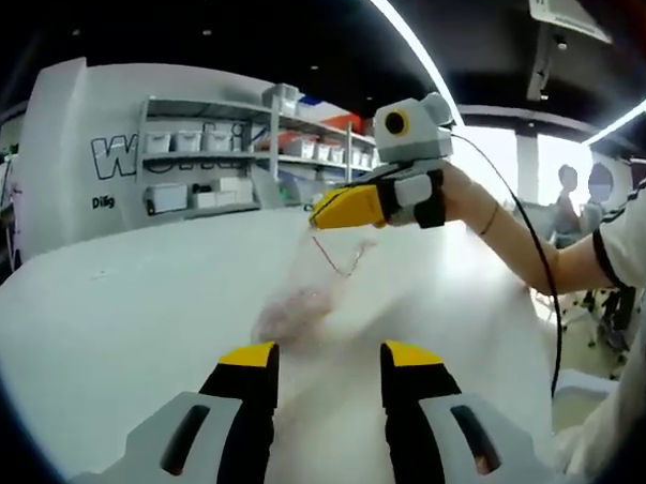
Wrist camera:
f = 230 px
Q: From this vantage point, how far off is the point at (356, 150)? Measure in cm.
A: 447 centimeters
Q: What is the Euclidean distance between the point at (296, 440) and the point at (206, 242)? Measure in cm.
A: 57 centimeters
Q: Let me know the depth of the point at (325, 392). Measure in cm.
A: 14 centimeters
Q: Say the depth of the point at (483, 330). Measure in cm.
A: 19 centimeters
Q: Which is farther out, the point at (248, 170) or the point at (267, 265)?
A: The point at (248, 170)
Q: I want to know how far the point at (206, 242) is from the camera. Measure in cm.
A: 57 centimeters
